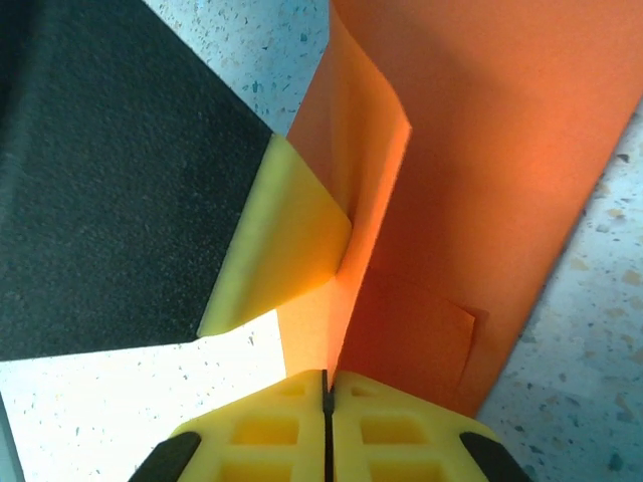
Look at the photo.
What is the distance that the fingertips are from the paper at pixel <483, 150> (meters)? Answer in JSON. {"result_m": 0.069}
